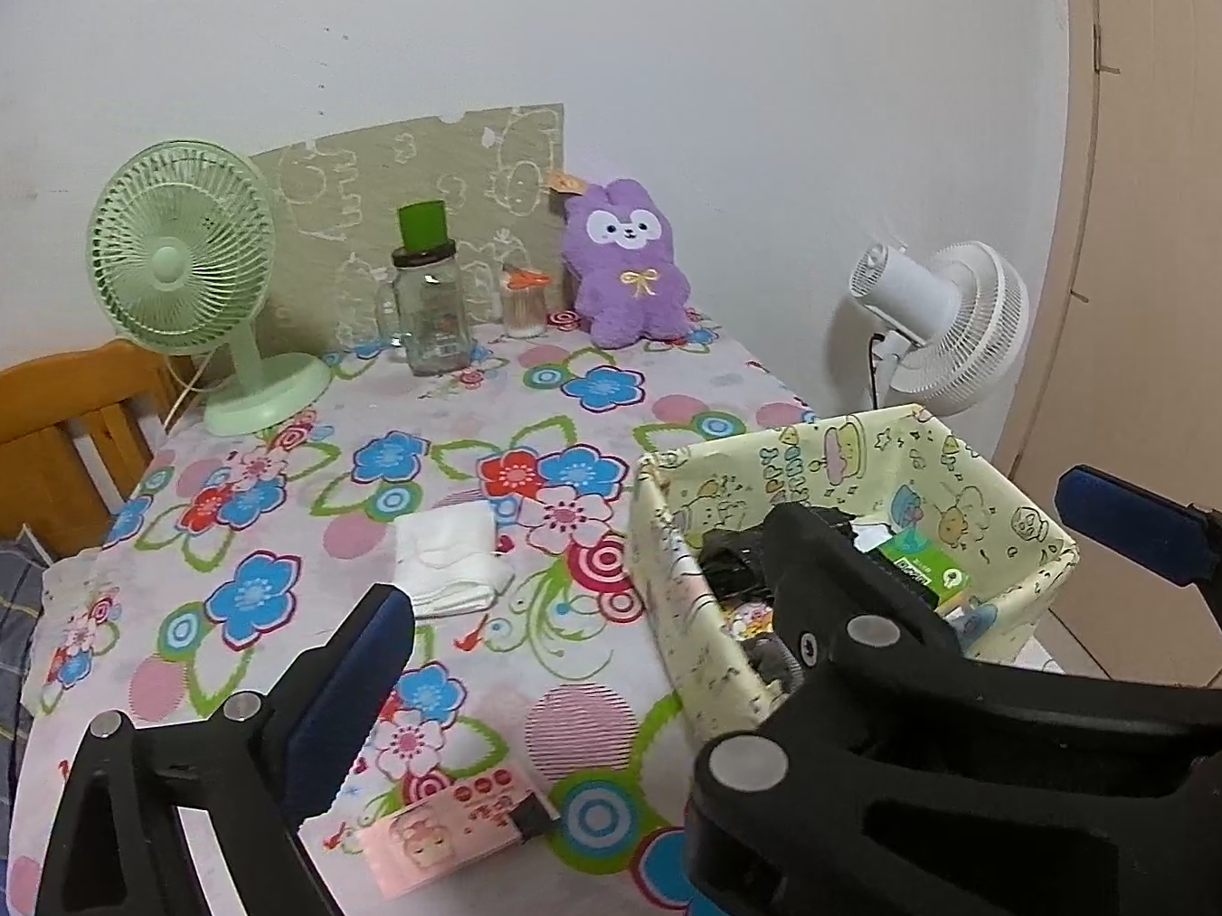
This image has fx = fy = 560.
If you cut out the green fan and the pink card @ x=462, y=824 and pasted them in a row reversing their left-to-right order, which would be leftmost, the green fan or the pink card @ x=462, y=824?
the pink card
From the camera's viewpoint, would 'go right of the fluffy purple plush' be a good hint for finding the green fan?
no
Relative to the fluffy purple plush, does the green fan belong to the foreground or the background of the shot?
the foreground
Suppose a cable pulls the pink card @ x=462, y=824 and the fluffy purple plush toward the lens at the same speed. Does the fluffy purple plush arrive first?
no
If a printed copy of the photo were rotated by 180 degrees once, where would the flowered cloth @ x=241, y=551 be, left or right?
right
If a lamp at the camera lit two equally pale objects, which would get less light, the pink card @ x=462, y=824 or the green fan?
the green fan
